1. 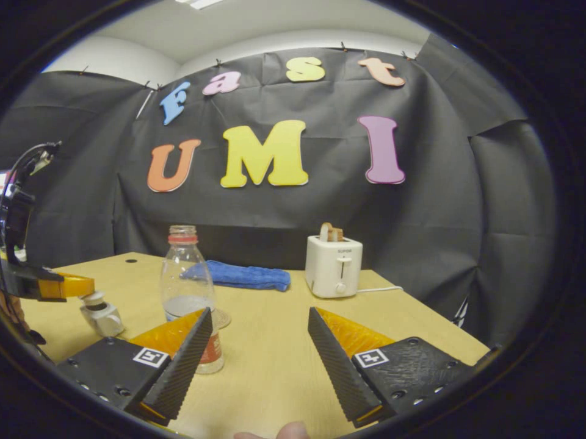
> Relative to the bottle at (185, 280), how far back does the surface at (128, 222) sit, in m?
~0.687 m
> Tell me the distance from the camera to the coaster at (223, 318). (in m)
~0.349 m
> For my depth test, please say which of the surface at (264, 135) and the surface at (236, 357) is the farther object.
the surface at (264, 135)
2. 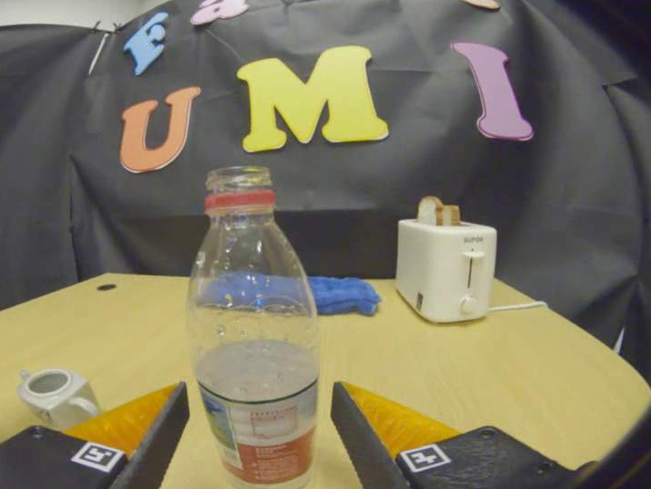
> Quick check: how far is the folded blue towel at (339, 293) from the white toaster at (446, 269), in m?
~0.214 m
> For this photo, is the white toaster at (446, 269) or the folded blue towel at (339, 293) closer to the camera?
the white toaster
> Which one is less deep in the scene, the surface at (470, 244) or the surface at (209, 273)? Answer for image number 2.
the surface at (209, 273)
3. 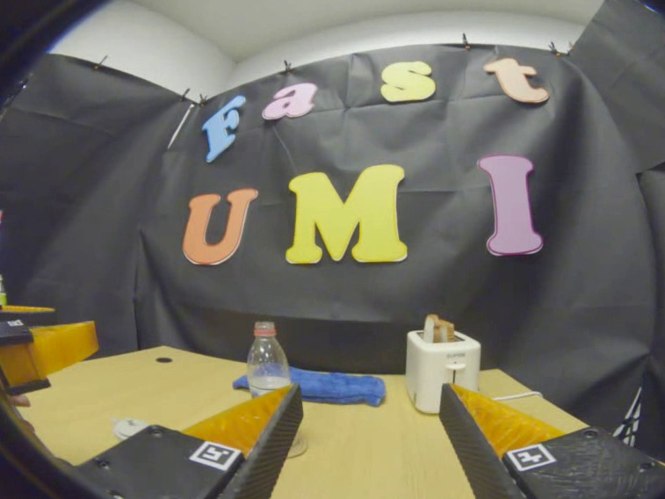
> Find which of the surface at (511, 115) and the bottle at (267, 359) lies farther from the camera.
the surface at (511, 115)
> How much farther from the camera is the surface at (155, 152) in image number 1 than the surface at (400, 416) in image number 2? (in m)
0.763 m
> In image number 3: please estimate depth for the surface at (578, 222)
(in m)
~0.512 m
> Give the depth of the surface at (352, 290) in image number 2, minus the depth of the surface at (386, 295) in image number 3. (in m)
-0.128 m
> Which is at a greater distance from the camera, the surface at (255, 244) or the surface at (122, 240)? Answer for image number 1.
the surface at (122, 240)
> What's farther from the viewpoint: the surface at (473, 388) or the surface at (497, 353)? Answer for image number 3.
the surface at (497, 353)
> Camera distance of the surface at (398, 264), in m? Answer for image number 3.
~0.696 m
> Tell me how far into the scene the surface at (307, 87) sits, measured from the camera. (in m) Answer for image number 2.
~0.619 m
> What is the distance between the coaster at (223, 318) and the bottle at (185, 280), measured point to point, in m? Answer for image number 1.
~0.256 m
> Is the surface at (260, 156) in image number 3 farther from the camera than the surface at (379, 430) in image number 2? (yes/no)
yes
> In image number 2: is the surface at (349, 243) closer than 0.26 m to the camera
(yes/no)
no
